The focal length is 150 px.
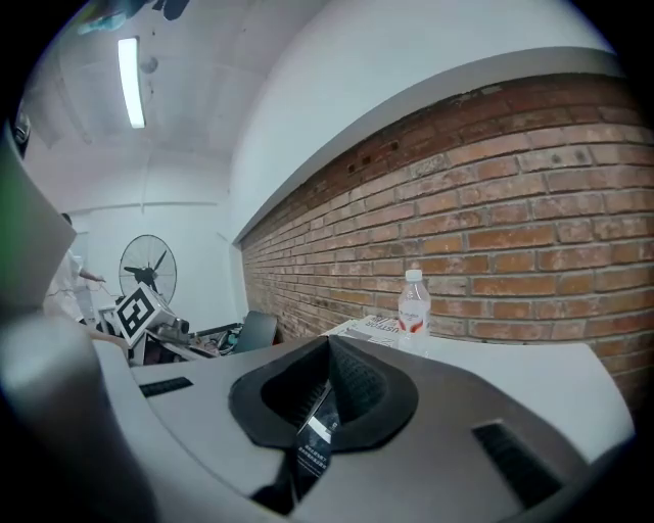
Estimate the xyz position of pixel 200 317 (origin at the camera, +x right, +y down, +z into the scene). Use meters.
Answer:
(-1.990, 0.901, 1.938)

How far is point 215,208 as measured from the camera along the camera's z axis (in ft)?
7.158

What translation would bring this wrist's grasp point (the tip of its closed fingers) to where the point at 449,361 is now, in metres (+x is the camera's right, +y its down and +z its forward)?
(0.295, 0.188, 0.165)

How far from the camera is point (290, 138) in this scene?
25.68 inches

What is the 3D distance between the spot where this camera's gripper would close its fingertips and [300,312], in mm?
934

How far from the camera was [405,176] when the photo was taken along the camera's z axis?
1.392ft

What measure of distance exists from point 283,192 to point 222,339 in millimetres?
2024

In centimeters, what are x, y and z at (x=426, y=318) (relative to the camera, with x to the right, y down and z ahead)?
(19.3, 11.4, 26.2)

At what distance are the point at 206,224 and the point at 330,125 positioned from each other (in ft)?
8.421

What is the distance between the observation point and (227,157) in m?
2.276

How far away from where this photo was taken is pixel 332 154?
55.0 centimetres

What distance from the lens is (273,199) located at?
3.037 ft

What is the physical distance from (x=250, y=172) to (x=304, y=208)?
32.46 inches

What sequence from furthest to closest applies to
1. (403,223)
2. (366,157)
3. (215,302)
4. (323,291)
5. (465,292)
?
(215,302) > (323,291) > (366,157) > (403,223) > (465,292)

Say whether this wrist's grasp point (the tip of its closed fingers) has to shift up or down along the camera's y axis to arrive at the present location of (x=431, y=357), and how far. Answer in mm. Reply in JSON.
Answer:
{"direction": "down", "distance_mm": 190}

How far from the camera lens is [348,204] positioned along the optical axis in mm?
609

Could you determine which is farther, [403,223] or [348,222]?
[348,222]

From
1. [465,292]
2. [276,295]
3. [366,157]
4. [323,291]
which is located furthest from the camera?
[276,295]

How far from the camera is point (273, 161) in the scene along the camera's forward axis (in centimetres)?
81.6

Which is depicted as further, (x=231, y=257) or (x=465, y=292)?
(x=231, y=257)

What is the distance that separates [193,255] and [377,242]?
266.8 cm

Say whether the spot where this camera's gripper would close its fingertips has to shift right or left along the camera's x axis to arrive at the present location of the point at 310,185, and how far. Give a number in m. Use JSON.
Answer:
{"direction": "left", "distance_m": 0.090}

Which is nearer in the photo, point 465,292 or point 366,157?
point 465,292

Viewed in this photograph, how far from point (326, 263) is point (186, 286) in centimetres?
244.7

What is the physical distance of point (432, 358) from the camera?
0.986ft

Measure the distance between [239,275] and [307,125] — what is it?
7.909 feet

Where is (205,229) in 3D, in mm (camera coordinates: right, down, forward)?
(-1961, -491, 2087)
